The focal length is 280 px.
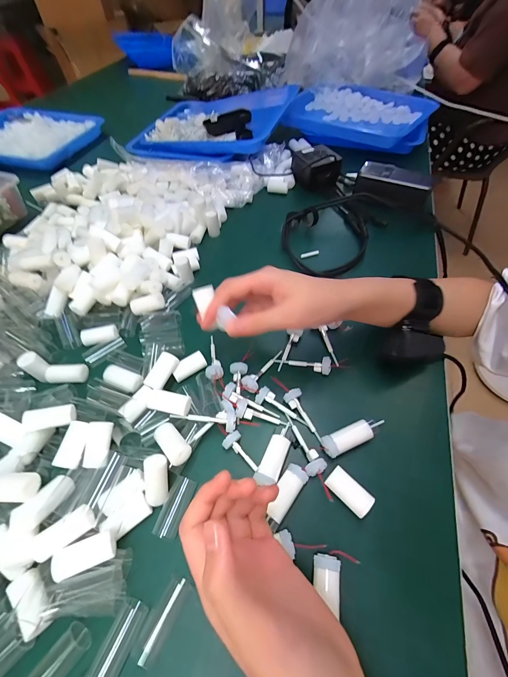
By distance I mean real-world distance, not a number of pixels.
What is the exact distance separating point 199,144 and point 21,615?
2.442ft

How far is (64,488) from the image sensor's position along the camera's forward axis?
0.803 feet

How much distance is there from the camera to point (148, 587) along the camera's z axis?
22.9 cm

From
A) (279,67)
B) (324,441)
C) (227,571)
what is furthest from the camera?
(279,67)

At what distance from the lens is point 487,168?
1.333m

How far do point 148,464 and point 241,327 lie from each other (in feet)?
0.488

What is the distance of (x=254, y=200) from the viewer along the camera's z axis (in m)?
0.552

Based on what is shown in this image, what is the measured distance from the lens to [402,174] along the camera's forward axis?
1.634 feet

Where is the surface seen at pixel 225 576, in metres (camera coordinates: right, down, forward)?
(-0.014, 0.115, 0.134)

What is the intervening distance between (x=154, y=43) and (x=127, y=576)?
169.7 cm

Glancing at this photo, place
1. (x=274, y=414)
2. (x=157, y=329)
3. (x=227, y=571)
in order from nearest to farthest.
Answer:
1. (x=227, y=571)
2. (x=274, y=414)
3. (x=157, y=329)

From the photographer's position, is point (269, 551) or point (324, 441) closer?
point (269, 551)

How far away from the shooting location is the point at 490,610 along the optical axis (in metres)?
0.290

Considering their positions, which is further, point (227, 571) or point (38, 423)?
point (38, 423)

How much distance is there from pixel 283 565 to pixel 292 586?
13 millimetres

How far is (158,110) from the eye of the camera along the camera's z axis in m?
1.088

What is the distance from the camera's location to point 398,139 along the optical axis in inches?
23.42

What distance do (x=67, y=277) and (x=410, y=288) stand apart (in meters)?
0.420

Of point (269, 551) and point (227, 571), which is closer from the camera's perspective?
point (227, 571)

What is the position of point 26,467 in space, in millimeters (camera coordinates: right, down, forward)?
(-213, 120, 259)

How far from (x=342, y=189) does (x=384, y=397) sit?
0.428 metres

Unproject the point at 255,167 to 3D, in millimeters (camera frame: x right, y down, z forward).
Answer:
(3, -347, 563)

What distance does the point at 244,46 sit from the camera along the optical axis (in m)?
1.156
